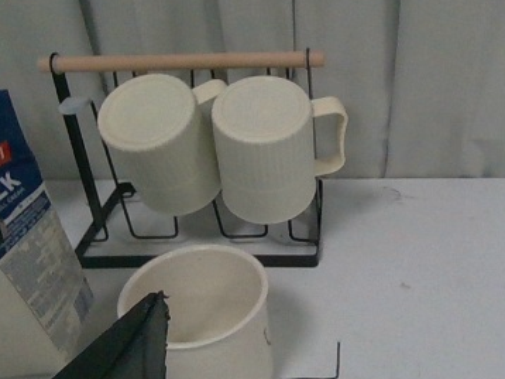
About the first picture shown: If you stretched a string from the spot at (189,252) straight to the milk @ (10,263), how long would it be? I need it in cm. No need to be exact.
about 11 cm
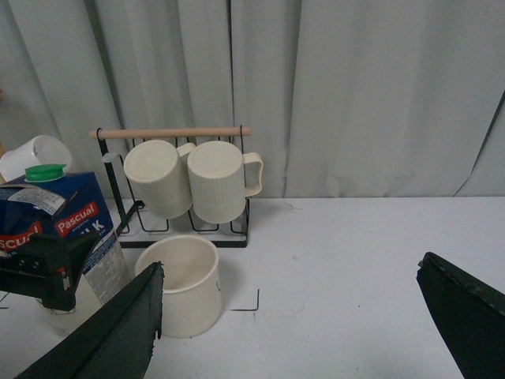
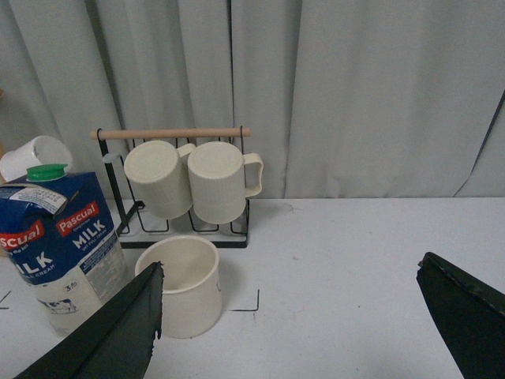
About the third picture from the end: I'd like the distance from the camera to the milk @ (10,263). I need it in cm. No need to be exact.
about 37 cm
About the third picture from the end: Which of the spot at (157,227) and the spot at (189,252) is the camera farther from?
the spot at (157,227)
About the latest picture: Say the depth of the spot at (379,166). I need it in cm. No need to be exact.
about 58 cm
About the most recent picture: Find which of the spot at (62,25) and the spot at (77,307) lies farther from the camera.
the spot at (62,25)
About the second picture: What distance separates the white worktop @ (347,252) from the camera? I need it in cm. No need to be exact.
about 49 cm
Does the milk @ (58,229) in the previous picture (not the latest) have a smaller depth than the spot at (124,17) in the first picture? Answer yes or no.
yes
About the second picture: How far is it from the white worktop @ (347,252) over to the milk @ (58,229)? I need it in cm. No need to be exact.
about 39 cm
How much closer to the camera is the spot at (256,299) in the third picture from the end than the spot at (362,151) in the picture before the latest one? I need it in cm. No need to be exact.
17 cm
